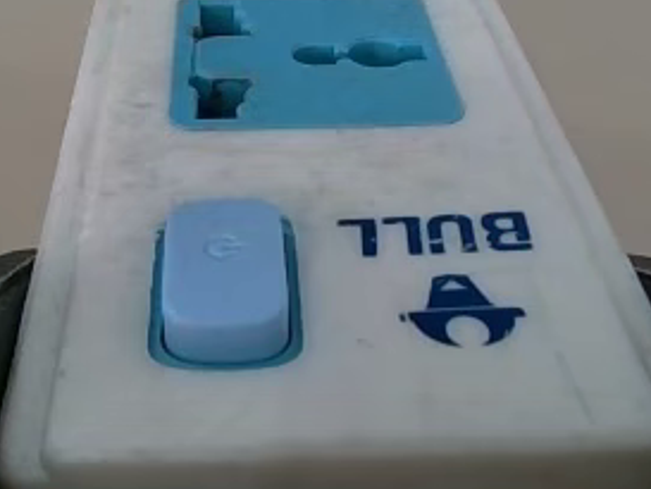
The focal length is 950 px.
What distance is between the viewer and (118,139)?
95 mm

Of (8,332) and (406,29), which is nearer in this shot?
(8,332)

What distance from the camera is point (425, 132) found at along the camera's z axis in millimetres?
98

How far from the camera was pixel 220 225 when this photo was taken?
0.081m

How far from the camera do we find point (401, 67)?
109 mm

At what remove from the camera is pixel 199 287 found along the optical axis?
0.076 meters

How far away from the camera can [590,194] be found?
0.298ft

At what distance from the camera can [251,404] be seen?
0.071 meters

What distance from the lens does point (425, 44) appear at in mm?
112

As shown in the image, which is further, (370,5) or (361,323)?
(370,5)

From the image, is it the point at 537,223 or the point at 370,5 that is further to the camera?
the point at 370,5

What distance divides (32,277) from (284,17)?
0.052m

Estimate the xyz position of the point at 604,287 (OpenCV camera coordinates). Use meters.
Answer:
(0.023, 0.003, 0.081)

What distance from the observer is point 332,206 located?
0.088 meters

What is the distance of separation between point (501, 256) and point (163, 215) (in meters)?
0.031

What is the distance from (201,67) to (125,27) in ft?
0.046

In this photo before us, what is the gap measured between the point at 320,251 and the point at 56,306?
0.023 meters

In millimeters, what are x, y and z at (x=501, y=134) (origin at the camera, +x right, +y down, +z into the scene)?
(18, -11, 98)

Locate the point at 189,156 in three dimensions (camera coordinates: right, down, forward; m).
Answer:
(-0.014, -0.009, 0.093)
